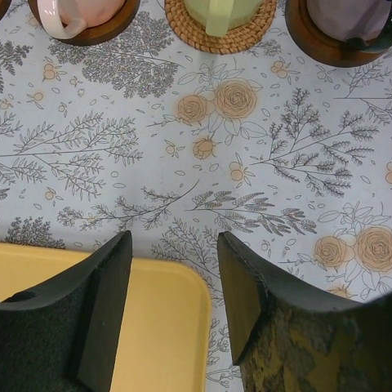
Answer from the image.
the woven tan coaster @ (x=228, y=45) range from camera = 298mm
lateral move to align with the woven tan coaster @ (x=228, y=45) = right: 50mm
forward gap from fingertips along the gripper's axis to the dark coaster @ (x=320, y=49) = 211mm
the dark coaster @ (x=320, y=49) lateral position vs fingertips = right: 132mm
